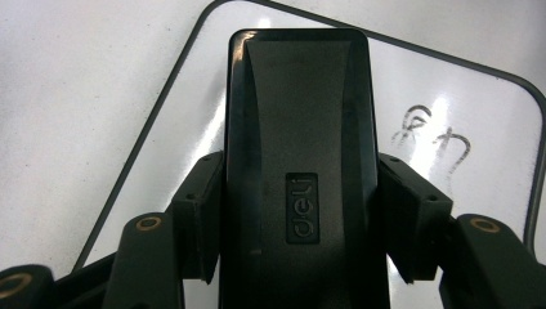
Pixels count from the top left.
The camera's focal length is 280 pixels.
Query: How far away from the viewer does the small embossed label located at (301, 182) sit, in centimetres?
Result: Roughly 7.8 centimetres
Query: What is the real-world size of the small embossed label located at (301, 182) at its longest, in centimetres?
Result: Roughly 1.9 centimetres
